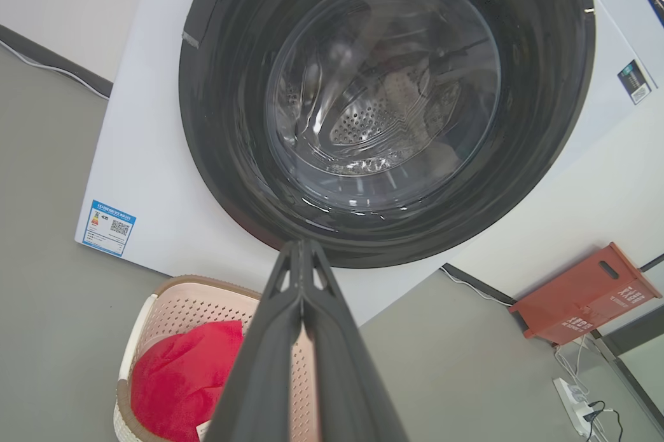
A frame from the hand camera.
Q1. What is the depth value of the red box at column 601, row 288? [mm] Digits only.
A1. 1017

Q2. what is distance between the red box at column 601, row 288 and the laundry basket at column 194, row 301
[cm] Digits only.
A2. 132.9

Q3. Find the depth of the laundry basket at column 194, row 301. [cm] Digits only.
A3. 48.0

